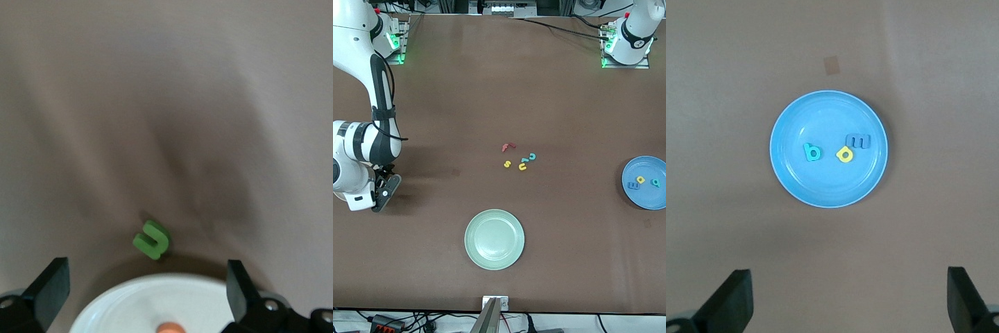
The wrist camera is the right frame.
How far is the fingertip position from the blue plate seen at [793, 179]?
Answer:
42.6 cm
